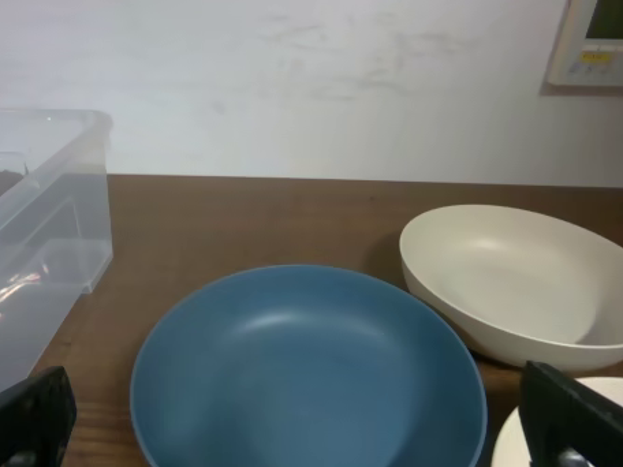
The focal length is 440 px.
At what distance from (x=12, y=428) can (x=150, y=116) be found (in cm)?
56.9

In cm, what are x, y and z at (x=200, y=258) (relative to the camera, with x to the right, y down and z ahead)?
(-11.2, 2.5, 43.8)

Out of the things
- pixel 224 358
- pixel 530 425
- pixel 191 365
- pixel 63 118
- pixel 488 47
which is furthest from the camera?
pixel 488 47

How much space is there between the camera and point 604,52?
1.829 ft

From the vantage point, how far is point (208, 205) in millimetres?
541

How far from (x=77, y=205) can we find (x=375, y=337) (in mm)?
252

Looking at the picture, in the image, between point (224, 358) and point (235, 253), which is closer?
point (224, 358)

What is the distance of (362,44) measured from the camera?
55.1cm

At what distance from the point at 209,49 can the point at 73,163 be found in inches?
11.70

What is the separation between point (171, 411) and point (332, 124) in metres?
0.438

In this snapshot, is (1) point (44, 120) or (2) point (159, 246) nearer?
(1) point (44, 120)

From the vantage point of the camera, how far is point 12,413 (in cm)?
7.3

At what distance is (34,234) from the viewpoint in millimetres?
275

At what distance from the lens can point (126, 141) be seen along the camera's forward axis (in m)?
0.598

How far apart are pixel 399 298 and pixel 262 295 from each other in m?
0.102

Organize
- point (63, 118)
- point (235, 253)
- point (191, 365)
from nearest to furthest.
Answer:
point (191, 365), point (63, 118), point (235, 253)

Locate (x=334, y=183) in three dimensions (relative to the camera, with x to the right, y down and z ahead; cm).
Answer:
(3.0, -6.9, 61.7)

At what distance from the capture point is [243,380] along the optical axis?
0.310m

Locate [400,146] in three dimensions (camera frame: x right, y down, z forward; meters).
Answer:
(0.122, -0.120, 0.619)

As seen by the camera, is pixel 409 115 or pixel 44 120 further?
pixel 409 115

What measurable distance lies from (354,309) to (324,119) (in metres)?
0.330

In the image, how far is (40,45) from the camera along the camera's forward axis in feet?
1.754

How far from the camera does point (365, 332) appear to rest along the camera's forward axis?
0.340 m
